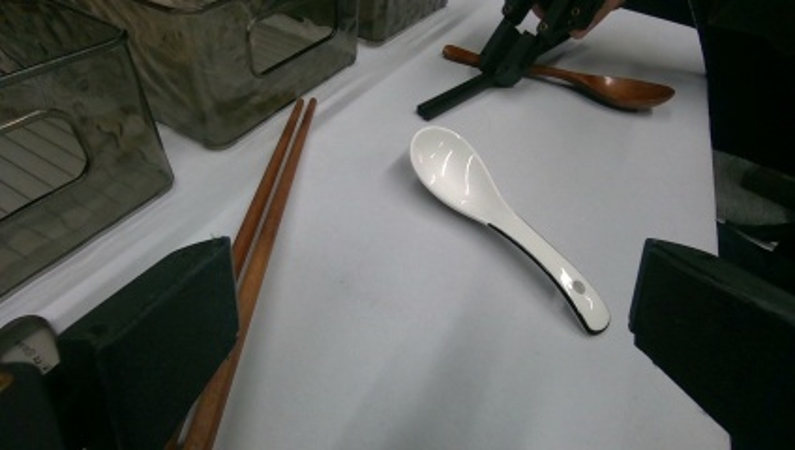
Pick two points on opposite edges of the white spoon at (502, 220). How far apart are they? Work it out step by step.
Actual span: about 13.2 cm
Edge pixels: (416, 134), (606, 324)
Span in pixels = sqrt((606 - 416)^2 + (324 - 134)^2) = 269 px
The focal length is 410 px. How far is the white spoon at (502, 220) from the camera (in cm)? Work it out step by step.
Depth = focal length * actual span / span in pixels = 410 * 13.2 / 269 = 20.1 cm
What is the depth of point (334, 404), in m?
0.15
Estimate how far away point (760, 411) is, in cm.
6.0
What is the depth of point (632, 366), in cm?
17.2
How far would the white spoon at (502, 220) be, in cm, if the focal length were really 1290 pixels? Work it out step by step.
Depth = focal length * actual span / span in pixels = 1290 * 13.2 / 269 = 63.3 cm
